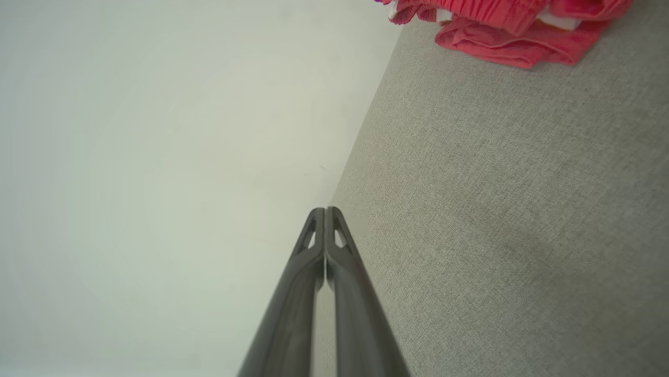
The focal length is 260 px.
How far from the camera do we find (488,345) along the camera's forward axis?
0.155 m

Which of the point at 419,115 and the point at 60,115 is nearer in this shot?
the point at 419,115

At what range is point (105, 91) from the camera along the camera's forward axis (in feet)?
1.364

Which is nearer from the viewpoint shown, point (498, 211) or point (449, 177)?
point (498, 211)

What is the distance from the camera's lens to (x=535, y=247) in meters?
0.143

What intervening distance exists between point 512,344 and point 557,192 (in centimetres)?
9.1

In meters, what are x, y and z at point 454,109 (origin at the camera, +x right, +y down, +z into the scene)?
(0.114, -0.094, 0.239)

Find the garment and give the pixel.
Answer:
(502,26)

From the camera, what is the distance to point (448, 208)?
0.211 m

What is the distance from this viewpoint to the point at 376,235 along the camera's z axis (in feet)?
1.042

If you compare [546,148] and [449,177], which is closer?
[546,148]

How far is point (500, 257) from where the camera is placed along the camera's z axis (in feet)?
0.526

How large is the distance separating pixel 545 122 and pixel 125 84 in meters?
0.574

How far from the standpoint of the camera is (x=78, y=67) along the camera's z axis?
39.5 centimetres

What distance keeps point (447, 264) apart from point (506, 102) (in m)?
0.128

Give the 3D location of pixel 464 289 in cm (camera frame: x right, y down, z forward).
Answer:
(9.2, 5.7, 17.8)

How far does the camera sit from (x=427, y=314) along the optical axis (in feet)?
0.668
